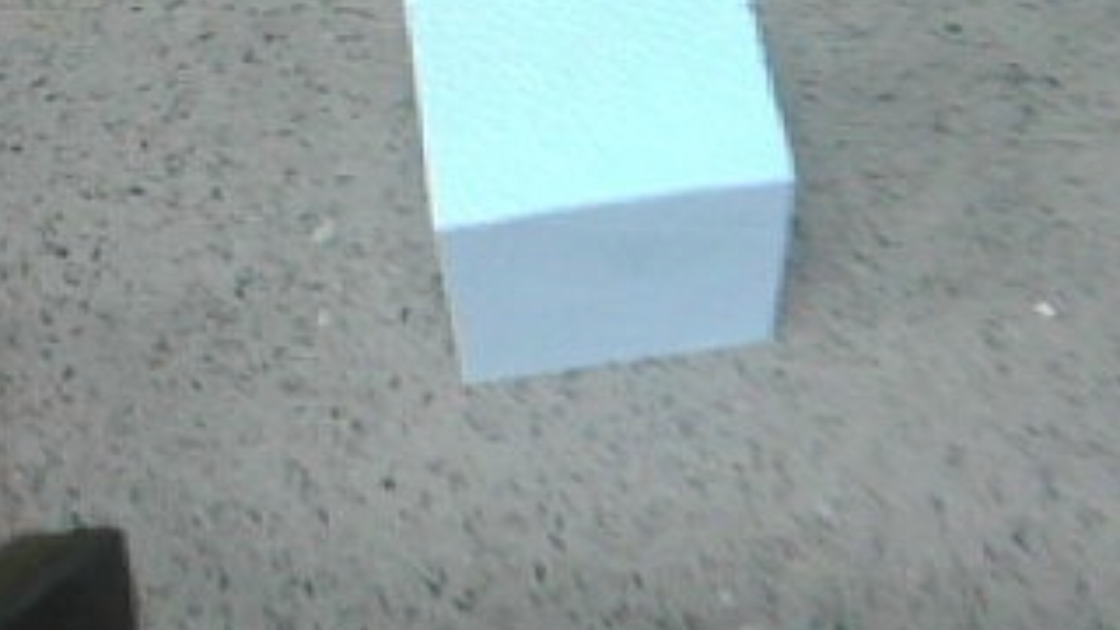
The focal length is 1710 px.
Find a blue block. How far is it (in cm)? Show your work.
Pixel: (607, 155)
Edges: (424, 160), (778, 113)
Size in pixels = √((778 − 424)² + (160 − 113)²) = 357 px
Actual size ≈ 5.8 cm
Depth = focal length × actual size ÷ size in pixels = 1710 × 5.8 ÷ 357 = 27.8 cm
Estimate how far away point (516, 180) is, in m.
0.275
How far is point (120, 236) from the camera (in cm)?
33.2
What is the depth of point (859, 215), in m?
0.347
